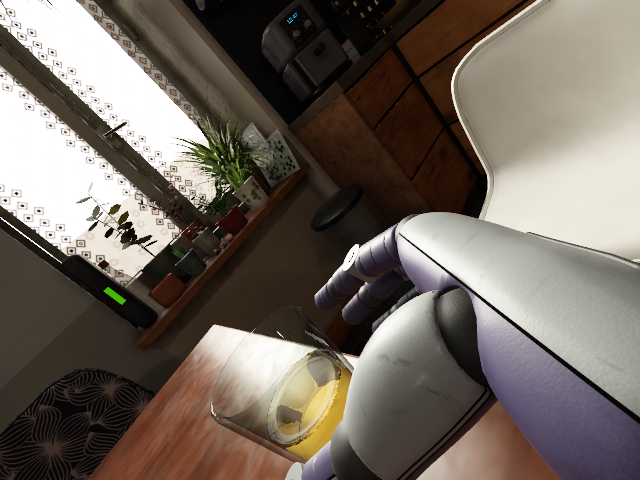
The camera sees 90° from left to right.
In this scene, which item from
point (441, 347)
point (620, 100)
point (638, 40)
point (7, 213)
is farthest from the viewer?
point (7, 213)

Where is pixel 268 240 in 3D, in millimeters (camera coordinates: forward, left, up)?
(1440, 234, -2)

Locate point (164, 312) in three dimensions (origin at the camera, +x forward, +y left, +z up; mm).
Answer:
(1114, 546, -255)

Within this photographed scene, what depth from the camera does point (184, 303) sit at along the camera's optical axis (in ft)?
3.664

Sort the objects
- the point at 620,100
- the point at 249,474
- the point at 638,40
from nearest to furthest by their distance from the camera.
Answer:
1. the point at 249,474
2. the point at 638,40
3. the point at 620,100

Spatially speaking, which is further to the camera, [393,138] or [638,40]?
[393,138]

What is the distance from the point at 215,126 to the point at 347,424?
1.738 m

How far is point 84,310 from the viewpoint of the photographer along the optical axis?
1035 mm

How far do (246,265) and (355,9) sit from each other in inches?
59.90

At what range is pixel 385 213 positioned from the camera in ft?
5.053

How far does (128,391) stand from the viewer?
0.763 metres

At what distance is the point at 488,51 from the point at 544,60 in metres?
0.097

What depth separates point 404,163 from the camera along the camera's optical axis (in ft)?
4.342

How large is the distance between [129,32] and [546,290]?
1920 mm

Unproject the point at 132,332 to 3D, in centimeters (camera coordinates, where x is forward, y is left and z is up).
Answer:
(109.8, 64.9, -32.0)

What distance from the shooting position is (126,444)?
0.464 meters

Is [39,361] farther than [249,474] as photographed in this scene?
Yes

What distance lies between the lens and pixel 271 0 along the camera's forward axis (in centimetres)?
151.8

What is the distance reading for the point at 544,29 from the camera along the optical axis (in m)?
0.547

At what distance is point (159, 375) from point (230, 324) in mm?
296

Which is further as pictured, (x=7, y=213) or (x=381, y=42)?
(x=381, y=42)

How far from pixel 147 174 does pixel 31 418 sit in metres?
0.991

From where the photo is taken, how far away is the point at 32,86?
1228 millimetres
